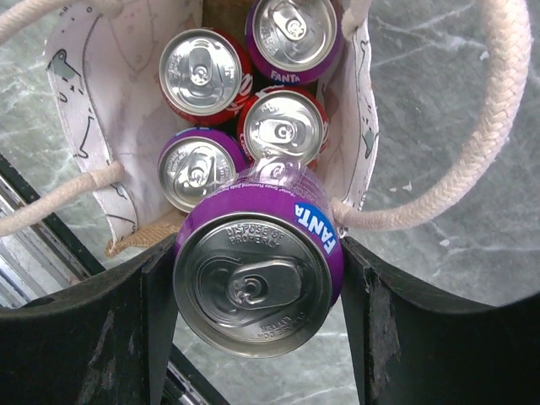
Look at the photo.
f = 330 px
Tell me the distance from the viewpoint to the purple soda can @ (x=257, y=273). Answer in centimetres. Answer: 10.9 centimetres
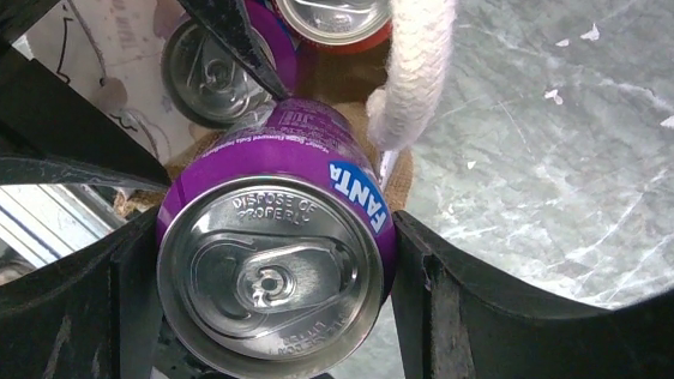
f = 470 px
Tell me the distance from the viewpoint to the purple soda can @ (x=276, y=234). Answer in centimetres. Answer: 10.8 centimetres
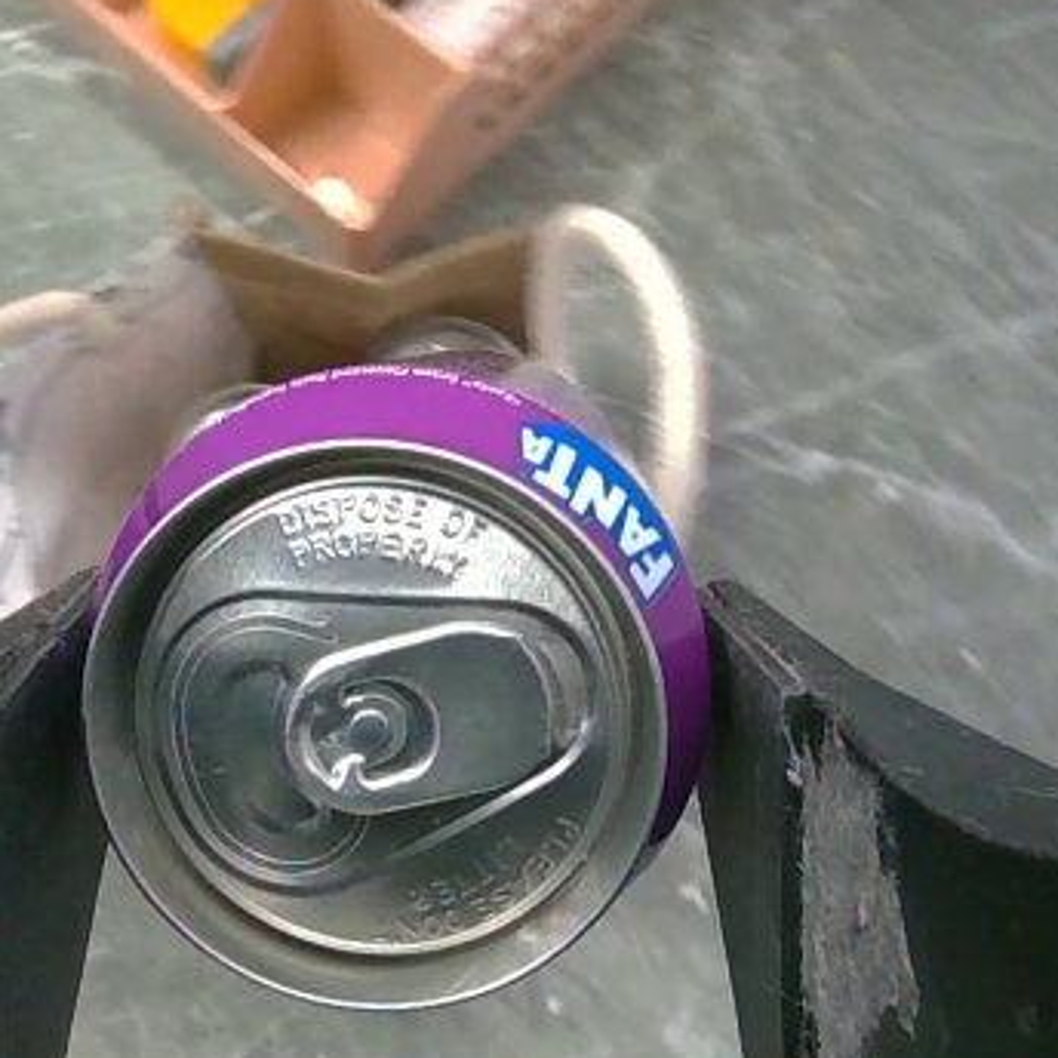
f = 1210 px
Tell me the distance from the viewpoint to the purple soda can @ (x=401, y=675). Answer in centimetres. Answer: 10.8 centimetres
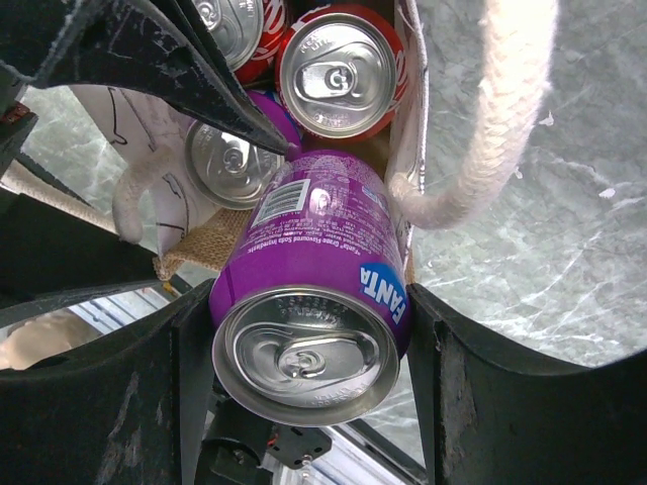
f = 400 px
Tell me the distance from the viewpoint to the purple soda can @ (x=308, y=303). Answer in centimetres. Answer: 10.5 centimetres
